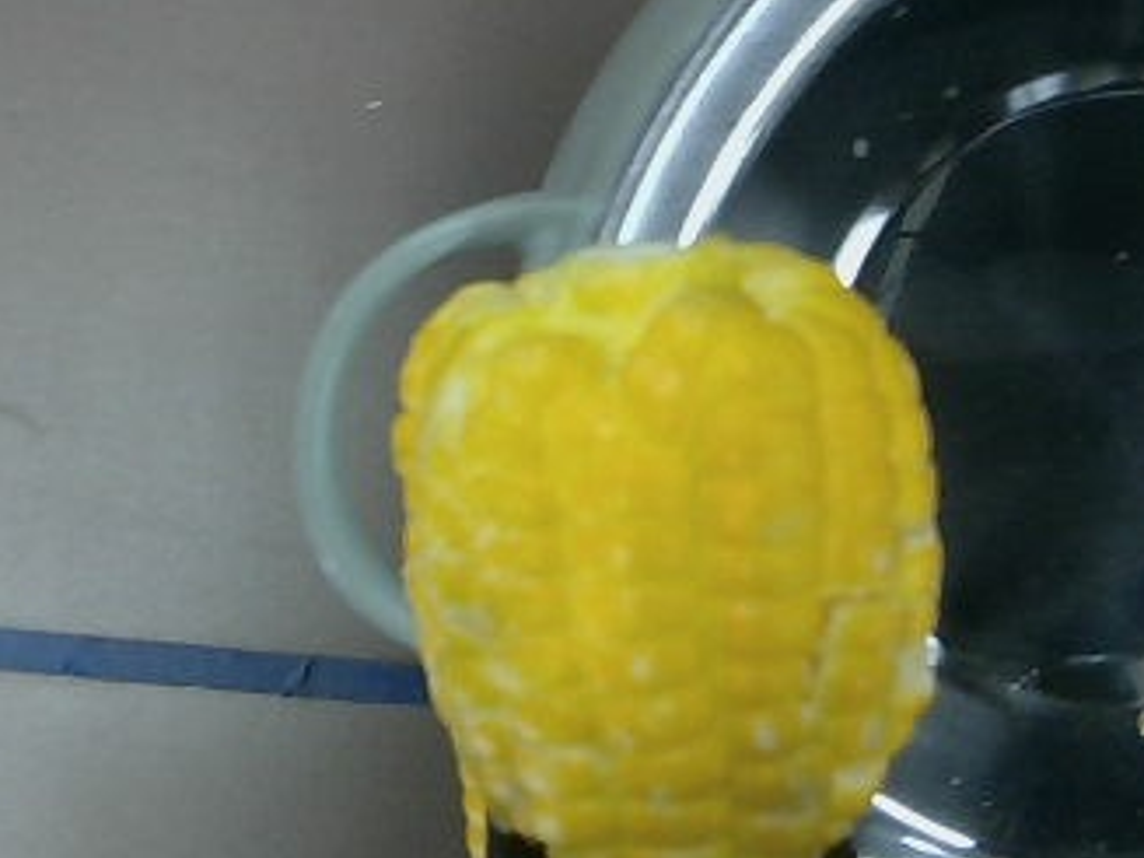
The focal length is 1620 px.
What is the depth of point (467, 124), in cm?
36.2
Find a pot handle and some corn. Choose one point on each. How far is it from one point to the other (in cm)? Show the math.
Pot handle: at (533, 222), depth ≈ 25.1 cm
Corn: at (673, 555), depth ≈ 13.3 cm
Gap across the image ≈ 3.5 cm
Depth gap = 25.1 - 13.3 = 11.8 cm
Distance = √(gap across the image² + depth gap²) = √(3.5² + 11.8²) = 12.3 cm
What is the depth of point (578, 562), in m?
0.13
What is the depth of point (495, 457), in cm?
13.7
